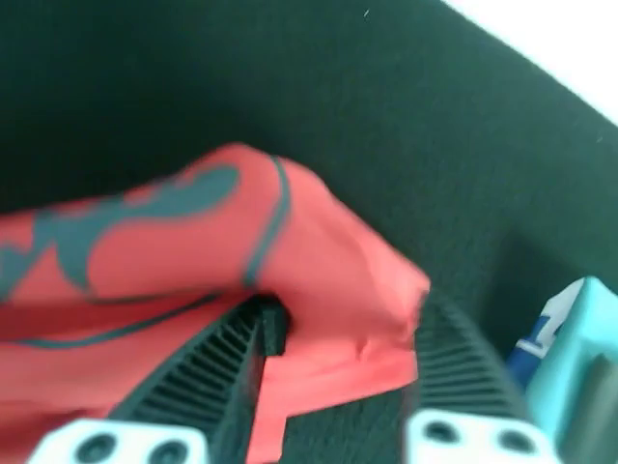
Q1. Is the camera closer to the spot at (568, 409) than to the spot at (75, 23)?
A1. Yep

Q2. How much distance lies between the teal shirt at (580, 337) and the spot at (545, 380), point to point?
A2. Approx. 1.1 inches

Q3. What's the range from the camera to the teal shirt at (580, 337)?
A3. Approx. 8.1 inches

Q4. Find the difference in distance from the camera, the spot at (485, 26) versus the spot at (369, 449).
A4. Approx. 2.6 inches

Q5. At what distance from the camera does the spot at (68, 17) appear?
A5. Approx. 9.1 inches

